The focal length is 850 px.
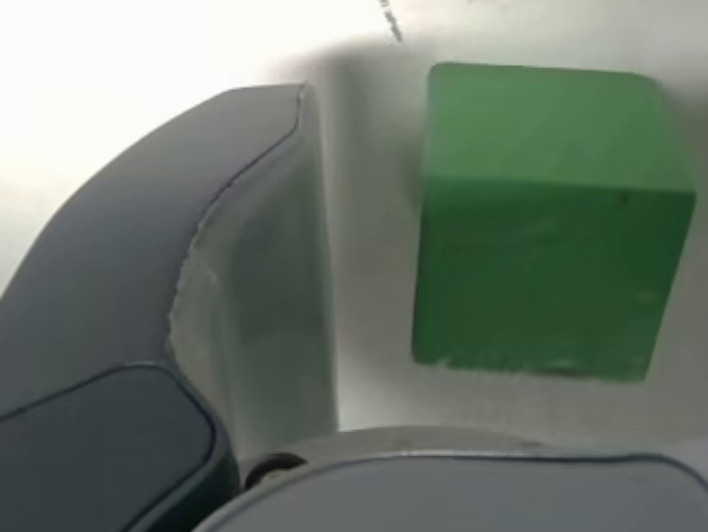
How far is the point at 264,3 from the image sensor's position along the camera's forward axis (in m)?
0.155

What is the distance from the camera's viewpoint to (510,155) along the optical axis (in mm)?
133

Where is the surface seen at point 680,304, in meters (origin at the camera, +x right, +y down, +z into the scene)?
(0.071, 0.008, 0.190)

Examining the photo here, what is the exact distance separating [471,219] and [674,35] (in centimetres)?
5.6

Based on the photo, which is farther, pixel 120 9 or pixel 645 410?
pixel 645 410

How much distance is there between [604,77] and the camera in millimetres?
155

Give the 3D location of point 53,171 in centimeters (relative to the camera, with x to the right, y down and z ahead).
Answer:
(-6.6, -2.1, 18.3)

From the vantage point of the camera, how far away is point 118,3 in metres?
0.157

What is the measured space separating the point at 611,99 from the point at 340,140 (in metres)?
0.053

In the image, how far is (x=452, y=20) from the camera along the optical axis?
154 mm

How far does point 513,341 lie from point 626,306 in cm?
1.8

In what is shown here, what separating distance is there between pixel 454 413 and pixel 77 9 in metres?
0.127

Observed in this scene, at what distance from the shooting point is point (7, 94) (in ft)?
0.565

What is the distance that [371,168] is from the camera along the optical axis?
176mm

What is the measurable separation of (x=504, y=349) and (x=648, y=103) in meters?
0.049

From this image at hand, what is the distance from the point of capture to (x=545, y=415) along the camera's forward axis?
21.0 cm

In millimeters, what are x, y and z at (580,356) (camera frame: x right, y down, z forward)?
(36, 14, 142)

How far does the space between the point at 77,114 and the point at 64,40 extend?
0.055ft

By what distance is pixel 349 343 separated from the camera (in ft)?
0.673
